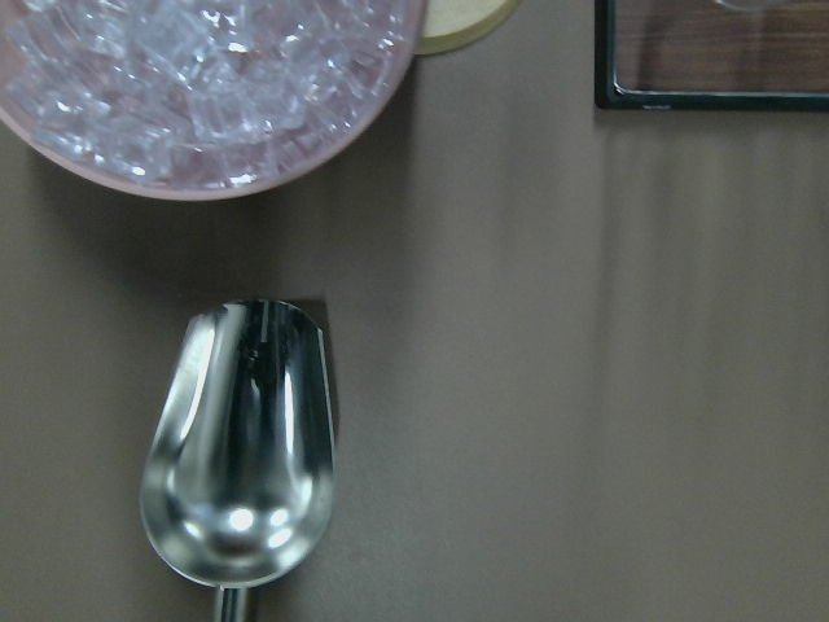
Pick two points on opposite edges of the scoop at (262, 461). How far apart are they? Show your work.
True size ≈ 9.6 cm
Opposite edges: (147, 461), (333, 461)
Size in the image = 333 − 147 = 186 px
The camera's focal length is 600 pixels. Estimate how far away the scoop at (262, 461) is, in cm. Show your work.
Distance from the camera = focal length × true size ÷ size in the image = 600 × 9.6 ÷ 186 = 31.0 cm
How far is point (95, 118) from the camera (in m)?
0.26
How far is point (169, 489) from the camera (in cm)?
30.3
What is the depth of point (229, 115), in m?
0.27
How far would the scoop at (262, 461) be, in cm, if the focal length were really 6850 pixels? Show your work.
Distance from the camera = focal length × true size ÷ size in the image = 6850 × 9.6 ÷ 186 = 353.5 cm
